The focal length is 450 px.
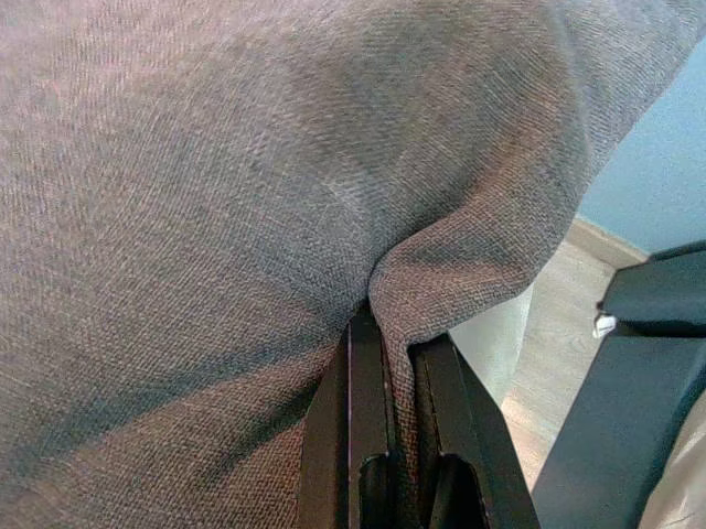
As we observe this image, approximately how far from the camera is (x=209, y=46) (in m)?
0.089

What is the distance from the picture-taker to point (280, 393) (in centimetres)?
8.7

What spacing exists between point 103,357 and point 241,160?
4.3 cm

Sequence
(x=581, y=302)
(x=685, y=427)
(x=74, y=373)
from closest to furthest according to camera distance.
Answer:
(x=74, y=373)
(x=685, y=427)
(x=581, y=302)

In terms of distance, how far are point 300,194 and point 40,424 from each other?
62mm

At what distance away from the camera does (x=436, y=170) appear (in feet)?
0.298

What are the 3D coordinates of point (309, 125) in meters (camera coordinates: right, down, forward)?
(-0.008, -0.026, 0.085)

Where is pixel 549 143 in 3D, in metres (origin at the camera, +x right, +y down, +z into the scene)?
(0.037, -0.022, 0.084)

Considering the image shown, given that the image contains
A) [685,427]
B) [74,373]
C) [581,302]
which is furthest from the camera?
[581,302]

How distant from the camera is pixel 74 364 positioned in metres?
0.078

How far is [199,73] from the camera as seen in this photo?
3.68 inches

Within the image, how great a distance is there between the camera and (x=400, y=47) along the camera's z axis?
87 millimetres

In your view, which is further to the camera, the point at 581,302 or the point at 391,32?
the point at 581,302

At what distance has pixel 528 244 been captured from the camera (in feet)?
0.271

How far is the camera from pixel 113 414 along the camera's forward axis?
0.264ft

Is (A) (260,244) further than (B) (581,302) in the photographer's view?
No

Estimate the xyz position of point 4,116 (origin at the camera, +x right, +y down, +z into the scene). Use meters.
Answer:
(-0.072, -0.029, 0.092)

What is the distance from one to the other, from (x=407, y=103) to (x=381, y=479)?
0.068m

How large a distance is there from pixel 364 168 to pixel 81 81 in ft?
0.207

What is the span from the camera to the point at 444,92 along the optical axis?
89 mm

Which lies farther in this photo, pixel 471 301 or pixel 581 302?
pixel 581 302

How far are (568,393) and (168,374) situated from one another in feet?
2.927

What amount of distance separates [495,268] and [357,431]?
0.129ft
